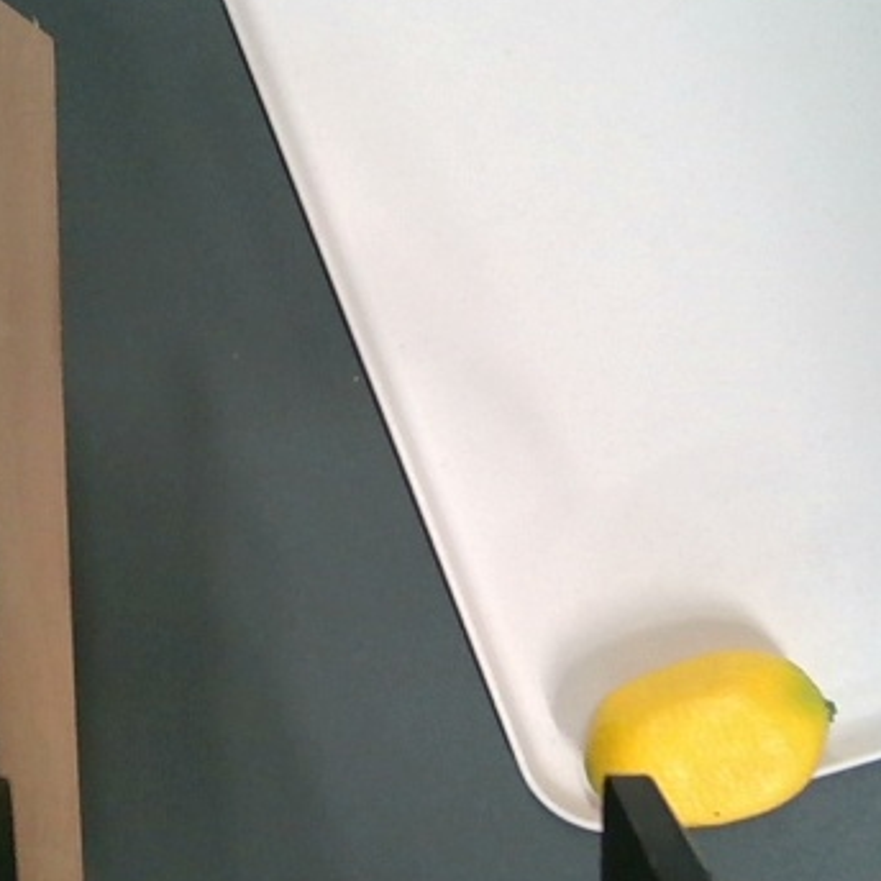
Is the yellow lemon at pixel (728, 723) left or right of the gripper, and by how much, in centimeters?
12.8 centimeters to the right.
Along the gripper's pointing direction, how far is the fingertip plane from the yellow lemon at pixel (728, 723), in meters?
0.160 meters.
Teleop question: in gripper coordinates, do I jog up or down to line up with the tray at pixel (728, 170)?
Up.
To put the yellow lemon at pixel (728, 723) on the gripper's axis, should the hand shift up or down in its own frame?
Down.
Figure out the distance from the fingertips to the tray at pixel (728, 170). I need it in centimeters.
27.8 centimeters.
